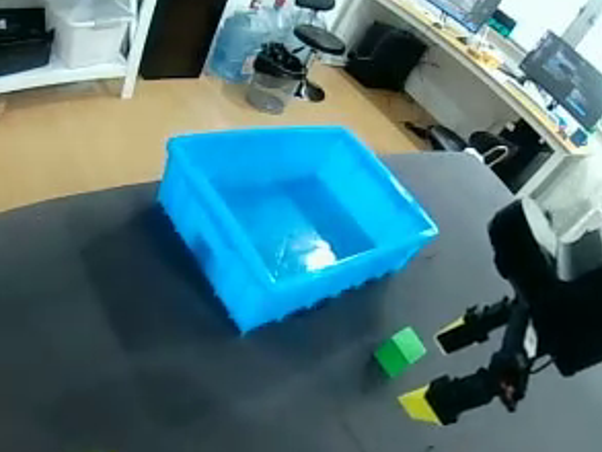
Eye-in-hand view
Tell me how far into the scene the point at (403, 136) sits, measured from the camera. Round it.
approx. 264 centimetres
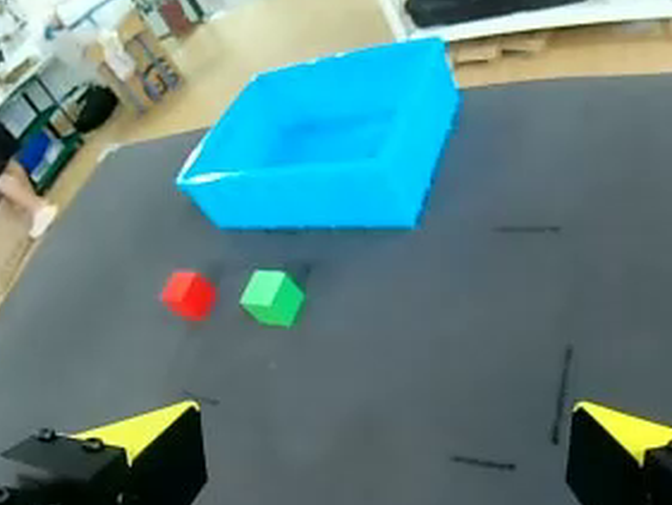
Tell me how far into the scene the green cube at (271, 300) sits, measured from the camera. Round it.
approx. 37 centimetres
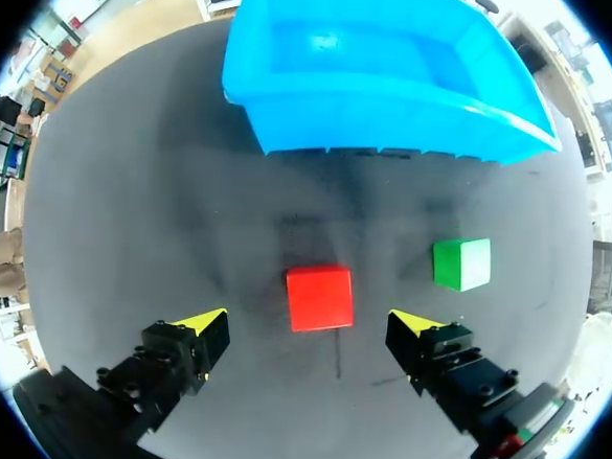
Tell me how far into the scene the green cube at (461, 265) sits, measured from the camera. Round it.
approx. 10 centimetres
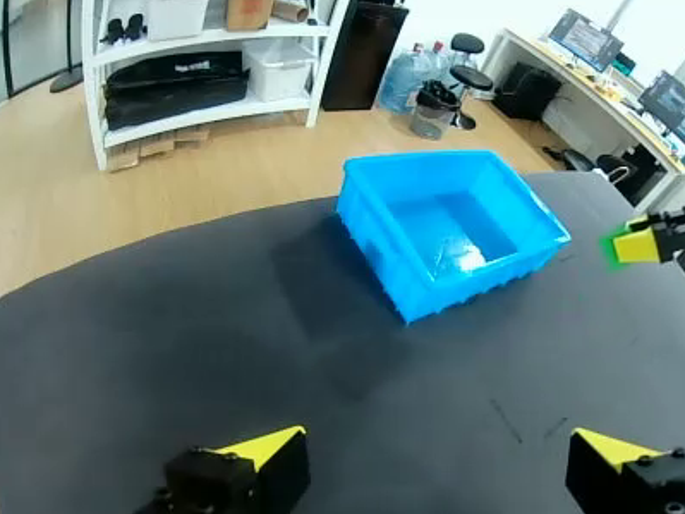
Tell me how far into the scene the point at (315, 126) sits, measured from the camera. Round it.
approx. 186 centimetres
